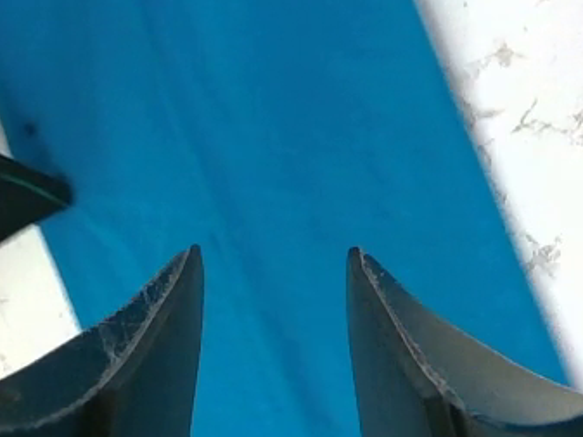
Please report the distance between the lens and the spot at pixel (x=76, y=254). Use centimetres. Estimated at 35.5 cm.
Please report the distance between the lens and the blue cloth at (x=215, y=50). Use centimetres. Estimated at 31.3 cm.
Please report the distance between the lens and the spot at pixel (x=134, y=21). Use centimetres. Estimated at 32.1 cm.
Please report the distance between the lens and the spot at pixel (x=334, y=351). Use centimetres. Estimated at 32.3 cm.
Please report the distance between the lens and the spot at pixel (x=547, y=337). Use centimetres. Estimated at 29.5 cm.
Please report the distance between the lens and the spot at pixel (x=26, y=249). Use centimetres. Estimated at 36.8 cm.
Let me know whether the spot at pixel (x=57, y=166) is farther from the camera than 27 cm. Yes
